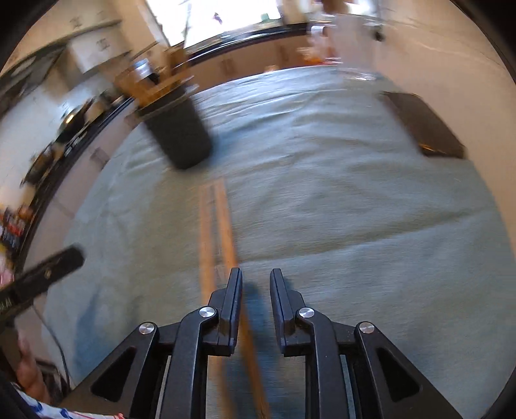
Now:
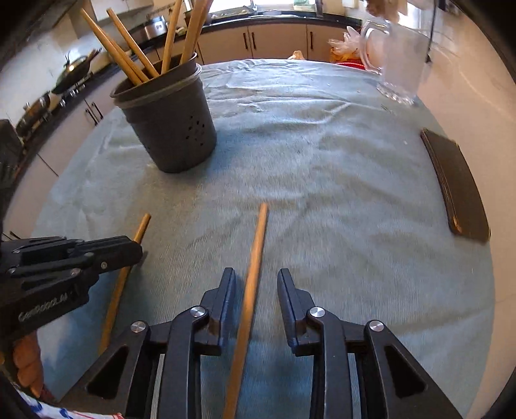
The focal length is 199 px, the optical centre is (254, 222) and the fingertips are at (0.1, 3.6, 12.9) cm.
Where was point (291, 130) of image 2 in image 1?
[271, 120]
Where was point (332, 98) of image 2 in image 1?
[302, 91]
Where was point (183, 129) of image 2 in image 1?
[189, 131]
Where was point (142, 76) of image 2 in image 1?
[151, 99]
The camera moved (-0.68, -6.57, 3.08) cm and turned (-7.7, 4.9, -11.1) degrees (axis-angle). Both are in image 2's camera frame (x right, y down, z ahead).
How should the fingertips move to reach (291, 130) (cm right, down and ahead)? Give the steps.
In image 1: (271, 120)
Lens distortion: too large to triangulate
Estimated depth: about 19.5 cm
Right of the camera: about 4.0 cm
Down from the camera: about -10.0 cm
Offset = (right, down, depth) - fingertips = (4.0, -10.0, 19.5) - (0.1, 3.6, 12.9) = (3.9, -13.6, 6.6) cm
Is that point where the fingertips would close? no
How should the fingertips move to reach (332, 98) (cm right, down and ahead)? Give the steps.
In image 1: (302, 91)
Lens distortion: too large to triangulate
Estimated depth: about 22.5 cm
Right of the camera: about 11.1 cm
Down from the camera: about -17.7 cm
Offset = (right, down, depth) - fingertips = (11.1, -17.7, 22.5) - (0.1, 3.6, 12.9) = (11.0, -21.3, 9.6) cm
Is that point where the fingertips would close? no
